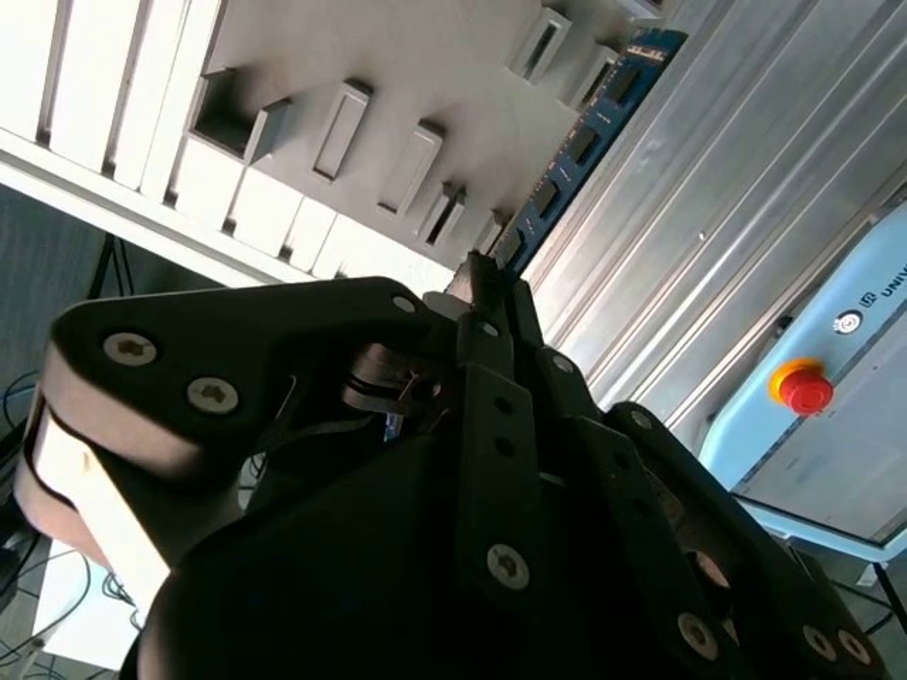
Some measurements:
width (the red button): 0.030 metres.
